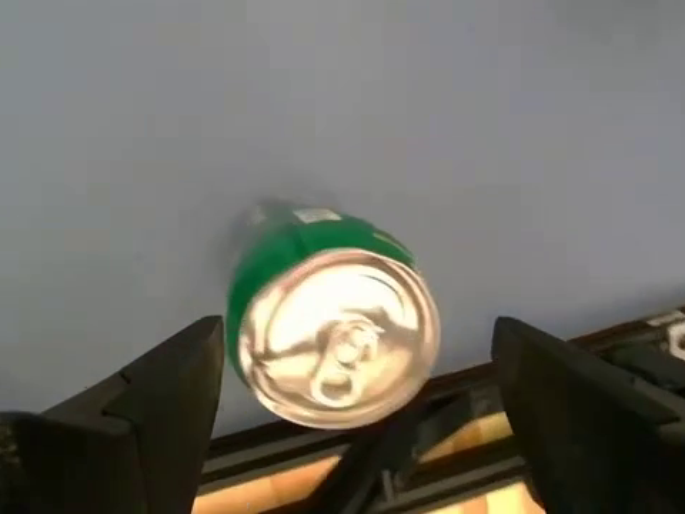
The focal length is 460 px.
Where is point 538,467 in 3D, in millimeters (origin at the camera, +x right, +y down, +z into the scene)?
(37, 40, 88)

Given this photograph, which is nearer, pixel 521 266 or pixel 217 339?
pixel 217 339

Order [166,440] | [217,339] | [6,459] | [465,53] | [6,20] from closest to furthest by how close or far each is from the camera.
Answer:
1. [6,459]
2. [166,440]
3. [217,339]
4. [6,20]
5. [465,53]

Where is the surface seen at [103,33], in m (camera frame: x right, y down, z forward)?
(-0.092, -0.086, 0.172)

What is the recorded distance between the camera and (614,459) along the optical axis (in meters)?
0.070

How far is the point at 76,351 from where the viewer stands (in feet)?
0.621

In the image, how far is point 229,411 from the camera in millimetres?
208

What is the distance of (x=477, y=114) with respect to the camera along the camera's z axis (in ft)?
0.715

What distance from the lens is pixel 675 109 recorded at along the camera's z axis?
243mm

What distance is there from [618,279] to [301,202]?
0.570ft

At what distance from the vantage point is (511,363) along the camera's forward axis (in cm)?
9.7

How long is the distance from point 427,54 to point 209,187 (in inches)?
4.42

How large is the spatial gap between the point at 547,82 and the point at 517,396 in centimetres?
18.1

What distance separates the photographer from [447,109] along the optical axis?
0.700 ft

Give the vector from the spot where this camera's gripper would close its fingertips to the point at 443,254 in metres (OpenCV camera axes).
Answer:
(0.043, -0.020, 0.114)

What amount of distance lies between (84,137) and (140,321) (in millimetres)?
79

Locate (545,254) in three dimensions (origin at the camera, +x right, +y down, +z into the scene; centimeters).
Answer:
(10.2, -0.1, 23.7)

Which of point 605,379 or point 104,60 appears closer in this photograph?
point 605,379

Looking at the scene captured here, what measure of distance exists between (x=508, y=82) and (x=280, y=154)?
112mm

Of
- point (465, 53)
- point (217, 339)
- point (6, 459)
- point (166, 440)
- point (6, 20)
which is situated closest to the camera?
point (6, 459)

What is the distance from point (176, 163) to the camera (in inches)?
7.43

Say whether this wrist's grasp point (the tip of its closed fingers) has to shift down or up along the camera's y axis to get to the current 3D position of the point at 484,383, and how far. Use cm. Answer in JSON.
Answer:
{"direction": "down", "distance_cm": 4.0}

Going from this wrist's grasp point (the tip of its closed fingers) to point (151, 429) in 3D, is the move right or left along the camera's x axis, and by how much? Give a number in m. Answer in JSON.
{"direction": "left", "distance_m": 0.033}

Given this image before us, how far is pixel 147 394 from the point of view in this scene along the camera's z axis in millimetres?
66

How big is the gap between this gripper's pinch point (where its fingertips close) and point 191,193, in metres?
0.118

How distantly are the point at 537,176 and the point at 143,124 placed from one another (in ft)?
0.600

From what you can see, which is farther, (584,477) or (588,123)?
(588,123)
